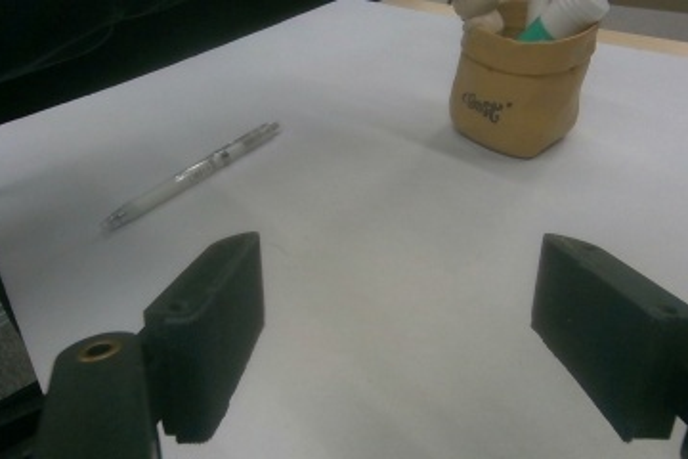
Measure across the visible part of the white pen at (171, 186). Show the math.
Physical size ≈ 14.5 cm
Edges: (102, 227), (278, 125)
Size in pixels = √((278 − 102)² + (227 − 125)²) = 203 px
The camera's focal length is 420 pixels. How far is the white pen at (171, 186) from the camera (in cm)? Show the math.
Depth = focal length × physical size / size in pixels = 420 × 14.5 / 203 = 30.0 cm
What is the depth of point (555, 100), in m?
0.248
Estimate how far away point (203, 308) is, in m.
0.068
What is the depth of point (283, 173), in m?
0.294
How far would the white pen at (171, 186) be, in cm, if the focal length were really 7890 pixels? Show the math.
Depth = focal length × physical size / size in pixels = 7890 × 14.5 / 203 = 563.6 cm
